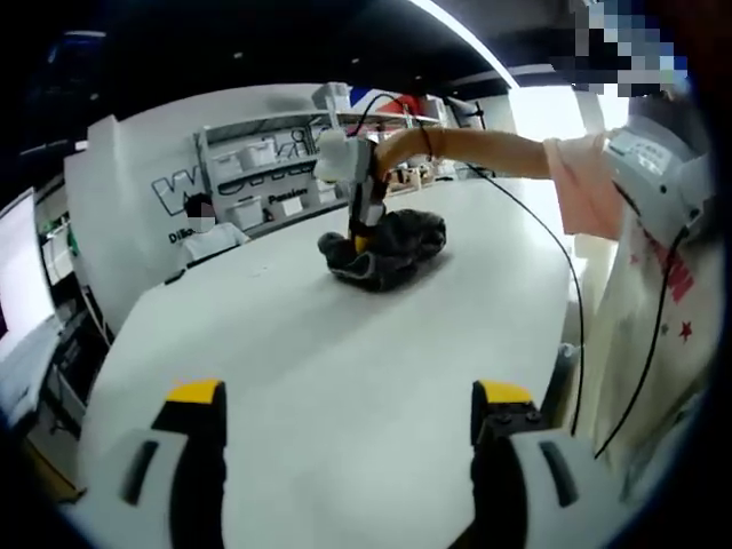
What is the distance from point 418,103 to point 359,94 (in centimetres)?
157.6

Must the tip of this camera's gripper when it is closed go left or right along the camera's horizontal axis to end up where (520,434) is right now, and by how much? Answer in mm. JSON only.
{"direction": "right", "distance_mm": 56}

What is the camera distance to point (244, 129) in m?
2.018

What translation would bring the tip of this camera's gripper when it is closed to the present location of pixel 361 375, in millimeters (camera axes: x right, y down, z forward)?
(4, 39, 80)

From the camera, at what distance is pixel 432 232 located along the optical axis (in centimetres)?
39.0

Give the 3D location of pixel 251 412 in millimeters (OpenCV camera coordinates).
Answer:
(-102, 127, 181)

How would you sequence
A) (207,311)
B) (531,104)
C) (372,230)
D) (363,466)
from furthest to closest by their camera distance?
(531,104), (207,311), (372,230), (363,466)

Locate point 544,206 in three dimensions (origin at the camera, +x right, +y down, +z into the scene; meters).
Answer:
(0.576, -0.217, 0.567)

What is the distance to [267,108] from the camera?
7.730ft

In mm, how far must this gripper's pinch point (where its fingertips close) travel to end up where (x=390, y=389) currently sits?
76

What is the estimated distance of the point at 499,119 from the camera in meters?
3.984

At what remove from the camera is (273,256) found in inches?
27.58

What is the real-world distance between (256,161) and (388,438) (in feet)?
7.929

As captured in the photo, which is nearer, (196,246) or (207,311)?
(207,311)

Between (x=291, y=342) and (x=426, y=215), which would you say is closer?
(x=291, y=342)

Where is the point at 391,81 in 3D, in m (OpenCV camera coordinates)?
(0.556, -3.498, 3.274)

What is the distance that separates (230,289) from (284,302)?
9.45 inches

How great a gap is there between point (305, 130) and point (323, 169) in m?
3.076

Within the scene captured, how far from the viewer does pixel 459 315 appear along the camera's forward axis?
0.817 feet

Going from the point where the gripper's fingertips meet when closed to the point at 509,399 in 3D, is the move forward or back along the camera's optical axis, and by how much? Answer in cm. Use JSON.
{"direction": "back", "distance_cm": 4.7}

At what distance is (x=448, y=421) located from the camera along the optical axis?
13.7 cm

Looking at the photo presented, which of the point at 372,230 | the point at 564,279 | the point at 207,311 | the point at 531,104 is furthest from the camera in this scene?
the point at 531,104

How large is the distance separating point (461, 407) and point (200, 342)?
39.6 cm

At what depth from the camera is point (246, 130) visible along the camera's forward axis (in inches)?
81.83

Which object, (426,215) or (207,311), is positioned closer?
(426,215)

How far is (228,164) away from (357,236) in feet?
7.275

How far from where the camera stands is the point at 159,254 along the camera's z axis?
1.897 meters
